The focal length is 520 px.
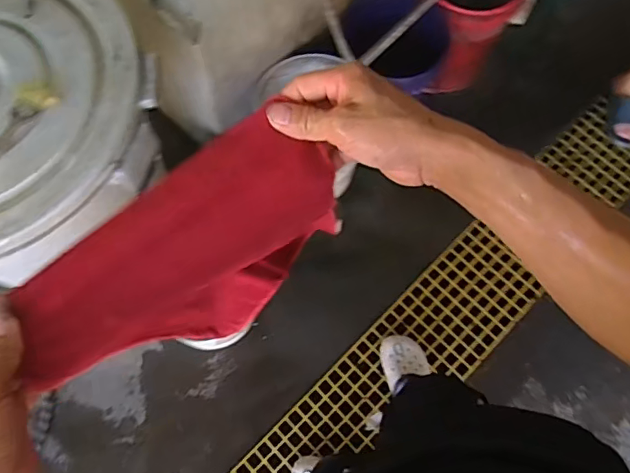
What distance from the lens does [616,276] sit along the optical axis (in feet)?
1.140

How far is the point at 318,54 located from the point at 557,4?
116.2 cm

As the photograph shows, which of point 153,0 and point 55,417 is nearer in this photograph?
point 153,0

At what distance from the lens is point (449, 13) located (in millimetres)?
1365

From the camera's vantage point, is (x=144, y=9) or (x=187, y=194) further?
(x=144, y=9)

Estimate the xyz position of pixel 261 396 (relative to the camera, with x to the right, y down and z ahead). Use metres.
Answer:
(-0.140, 0.419, 1.350)

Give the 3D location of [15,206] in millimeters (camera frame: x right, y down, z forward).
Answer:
(-463, -47, 781)

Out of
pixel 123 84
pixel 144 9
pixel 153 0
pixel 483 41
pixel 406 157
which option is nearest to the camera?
pixel 406 157

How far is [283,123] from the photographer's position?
0.394 meters

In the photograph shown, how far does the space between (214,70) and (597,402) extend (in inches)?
49.65

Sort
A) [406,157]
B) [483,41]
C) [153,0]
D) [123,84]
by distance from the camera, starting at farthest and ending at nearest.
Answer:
[483,41]
[153,0]
[123,84]
[406,157]

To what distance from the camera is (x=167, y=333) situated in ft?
2.051

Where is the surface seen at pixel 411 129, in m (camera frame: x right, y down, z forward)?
(0.067, -0.074, 0.363)

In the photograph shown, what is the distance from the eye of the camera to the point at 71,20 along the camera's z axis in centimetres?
90.6

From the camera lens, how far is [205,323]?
666 millimetres

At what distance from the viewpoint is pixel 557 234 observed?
360 millimetres

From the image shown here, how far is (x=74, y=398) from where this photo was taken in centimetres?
131.2

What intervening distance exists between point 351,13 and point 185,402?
111.4 centimetres

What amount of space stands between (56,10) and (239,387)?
95.6cm

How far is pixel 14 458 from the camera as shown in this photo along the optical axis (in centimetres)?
34.1

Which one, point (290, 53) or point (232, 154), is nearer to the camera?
point (232, 154)

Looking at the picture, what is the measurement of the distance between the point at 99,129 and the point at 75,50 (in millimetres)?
169

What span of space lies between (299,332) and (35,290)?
1040 mm
